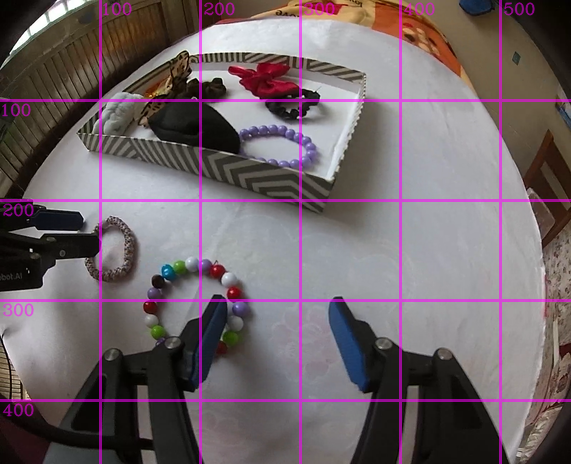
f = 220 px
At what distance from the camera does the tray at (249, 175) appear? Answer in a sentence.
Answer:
In camera coordinates, the tray at (249, 175) has a depth of 14.1 centimetres.
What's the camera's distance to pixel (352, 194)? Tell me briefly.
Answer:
The range from the camera to pixel (352, 194) is 16.1 centimetres.
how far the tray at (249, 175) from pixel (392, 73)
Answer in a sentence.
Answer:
The straight-line distance between the tray at (249, 175) and pixel (392, 73) is 32.7 centimetres.
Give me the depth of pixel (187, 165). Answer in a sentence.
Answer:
In this image, the depth of pixel (187, 165) is roughly 15.8 centimetres.
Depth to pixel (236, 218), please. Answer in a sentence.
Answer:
As far as I can tell, pixel (236, 218) is 15.2 centimetres from the camera.
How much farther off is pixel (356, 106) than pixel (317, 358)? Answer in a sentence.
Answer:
With pixel (317, 358) set to zero depth, pixel (356, 106) sits at 9.3 centimetres.
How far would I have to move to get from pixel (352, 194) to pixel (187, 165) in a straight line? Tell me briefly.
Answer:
Pixel (352, 194) and pixel (187, 165) sit about 13.3 centimetres from each other.
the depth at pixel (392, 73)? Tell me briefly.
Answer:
The depth of pixel (392, 73) is 23.7 centimetres.
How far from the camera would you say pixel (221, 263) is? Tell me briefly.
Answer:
The depth at pixel (221, 263) is 13.8 centimetres.
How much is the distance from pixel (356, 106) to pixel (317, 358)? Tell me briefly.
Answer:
The estimated distance from pixel (317, 358) to pixel (356, 106) is 25.8 centimetres.
